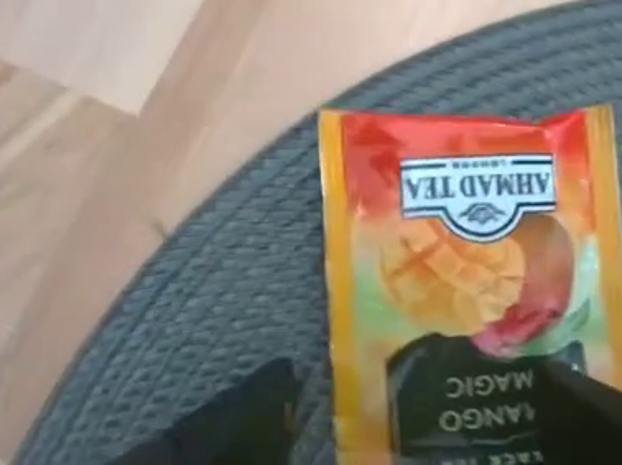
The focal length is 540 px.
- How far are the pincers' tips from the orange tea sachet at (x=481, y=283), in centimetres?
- about 2.4 cm
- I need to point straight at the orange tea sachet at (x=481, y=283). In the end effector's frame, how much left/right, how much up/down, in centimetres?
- right by 1.2 cm; up by 2.0 cm
